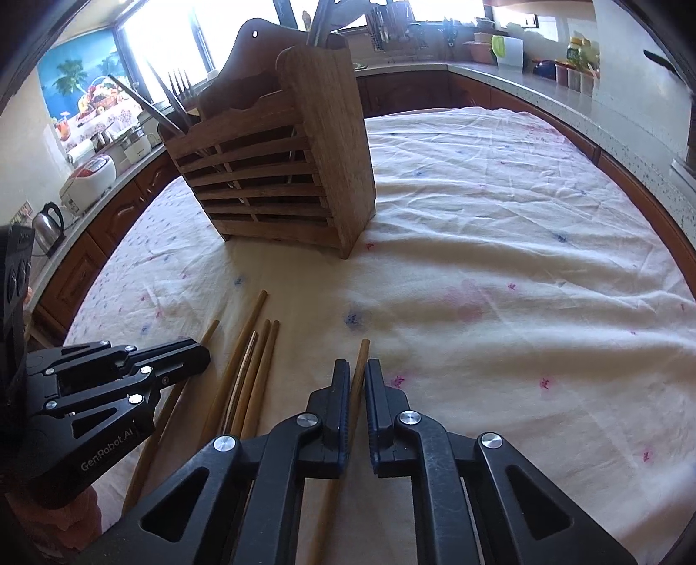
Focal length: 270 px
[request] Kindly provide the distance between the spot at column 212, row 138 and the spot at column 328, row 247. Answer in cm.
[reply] The distance is about 11.6 centimetres.
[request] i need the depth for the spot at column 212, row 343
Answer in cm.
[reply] It's about 16.1 centimetres away.
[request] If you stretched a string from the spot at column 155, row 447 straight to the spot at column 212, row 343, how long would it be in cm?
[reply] Estimated: 8.6 centimetres.
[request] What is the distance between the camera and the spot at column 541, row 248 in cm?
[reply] 15.0 centimetres or so.
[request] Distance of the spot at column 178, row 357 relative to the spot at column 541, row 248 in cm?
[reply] ~24.5 centimetres
